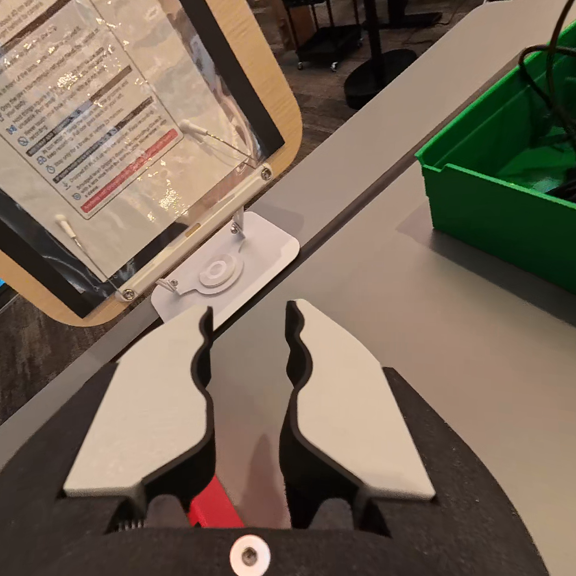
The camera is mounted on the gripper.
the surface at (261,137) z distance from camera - 36.5 centimeters
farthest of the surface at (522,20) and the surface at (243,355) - the surface at (522,20)
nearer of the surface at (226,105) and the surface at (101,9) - the surface at (101,9)
